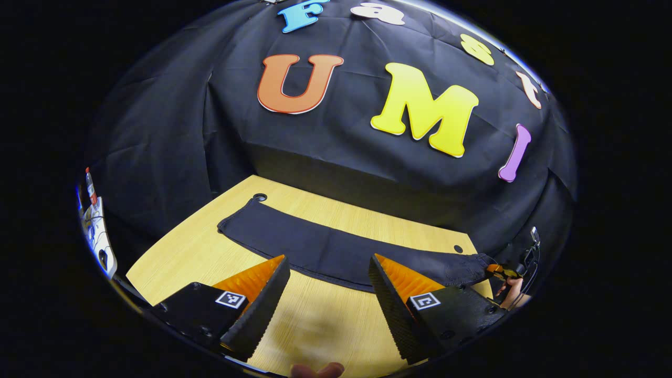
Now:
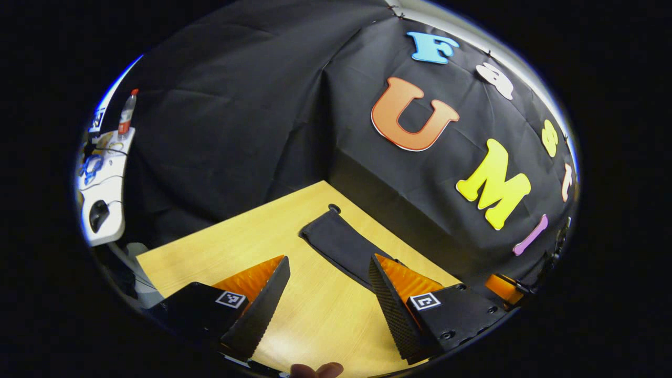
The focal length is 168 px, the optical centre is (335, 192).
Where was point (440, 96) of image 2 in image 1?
[317, 51]
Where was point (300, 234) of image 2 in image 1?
[219, 231]
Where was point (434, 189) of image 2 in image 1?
[348, 138]
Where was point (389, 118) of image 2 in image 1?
[275, 93]
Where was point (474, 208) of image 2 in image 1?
[410, 140]
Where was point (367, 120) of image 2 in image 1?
[257, 105]
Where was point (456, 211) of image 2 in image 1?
[388, 151]
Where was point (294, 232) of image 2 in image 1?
[217, 229]
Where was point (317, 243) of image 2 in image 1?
[236, 233]
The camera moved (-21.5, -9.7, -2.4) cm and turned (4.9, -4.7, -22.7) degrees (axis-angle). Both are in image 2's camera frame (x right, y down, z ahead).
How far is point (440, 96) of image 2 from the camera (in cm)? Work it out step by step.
Same point in image 1: (317, 51)
Lens distortion: too large to triangulate
Depth ≈ 43.1 cm
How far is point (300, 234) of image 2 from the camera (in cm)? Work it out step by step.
Same point in image 1: (219, 231)
Lens distortion: too large to triangulate
Depth ≈ 41.1 cm
